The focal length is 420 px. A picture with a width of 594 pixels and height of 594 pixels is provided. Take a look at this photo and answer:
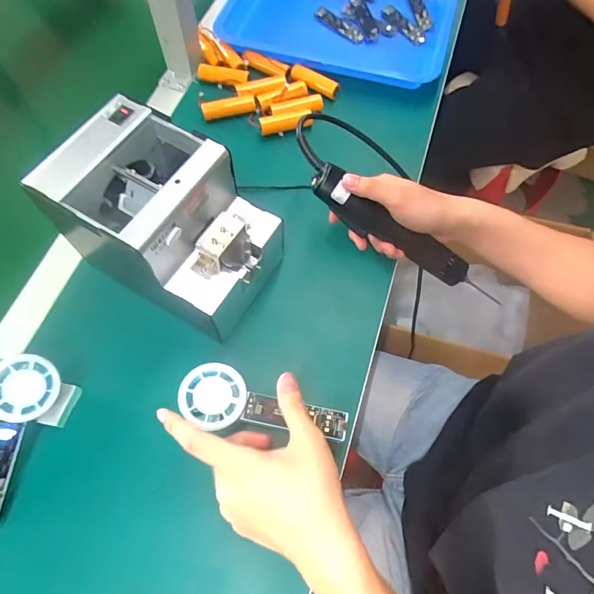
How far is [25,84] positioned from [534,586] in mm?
2026

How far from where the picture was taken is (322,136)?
58.5 cm

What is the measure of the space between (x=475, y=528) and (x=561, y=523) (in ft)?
0.371

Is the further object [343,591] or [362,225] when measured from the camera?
[362,225]

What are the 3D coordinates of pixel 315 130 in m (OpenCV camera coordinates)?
(0.025, -0.228, 0.579)

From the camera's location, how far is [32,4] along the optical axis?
4.413 ft

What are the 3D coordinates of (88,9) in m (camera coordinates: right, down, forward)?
(-0.667, -0.920, 1.366)

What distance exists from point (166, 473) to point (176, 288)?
195 millimetres

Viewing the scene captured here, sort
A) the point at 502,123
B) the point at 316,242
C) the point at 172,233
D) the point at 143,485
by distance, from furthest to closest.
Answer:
the point at 502,123
the point at 316,242
the point at 143,485
the point at 172,233

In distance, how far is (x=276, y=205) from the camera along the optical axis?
0.535m

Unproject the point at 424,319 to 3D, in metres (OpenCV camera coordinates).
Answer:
(0.356, 0.064, 1.162)

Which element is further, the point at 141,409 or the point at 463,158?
the point at 463,158

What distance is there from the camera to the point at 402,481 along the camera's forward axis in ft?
1.794

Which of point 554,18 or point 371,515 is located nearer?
point 371,515

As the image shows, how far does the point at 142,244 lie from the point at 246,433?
7.32 inches

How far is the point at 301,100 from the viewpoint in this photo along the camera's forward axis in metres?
0.576

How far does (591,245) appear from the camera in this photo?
418 mm

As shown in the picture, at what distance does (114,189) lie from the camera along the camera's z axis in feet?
1.312

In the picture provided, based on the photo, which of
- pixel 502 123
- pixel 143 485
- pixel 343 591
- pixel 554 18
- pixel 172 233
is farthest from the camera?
pixel 502 123

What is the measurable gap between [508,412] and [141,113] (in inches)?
17.38

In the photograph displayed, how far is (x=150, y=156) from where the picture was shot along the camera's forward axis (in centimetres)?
42.1

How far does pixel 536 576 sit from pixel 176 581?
0.313m

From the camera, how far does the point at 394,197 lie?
1.400 ft
